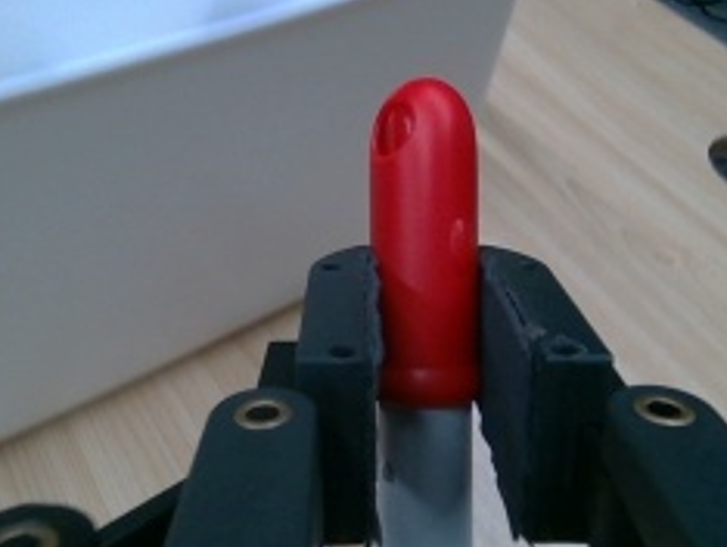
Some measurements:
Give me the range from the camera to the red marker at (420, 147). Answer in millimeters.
The distance from the camera to the red marker at (420, 147) is 94 mm.
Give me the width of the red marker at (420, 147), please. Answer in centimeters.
The real-world width of the red marker at (420, 147) is close to 1.5 cm.
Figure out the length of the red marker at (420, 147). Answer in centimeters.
Along its longest axis, the red marker at (420, 147) measures 4.6 cm.
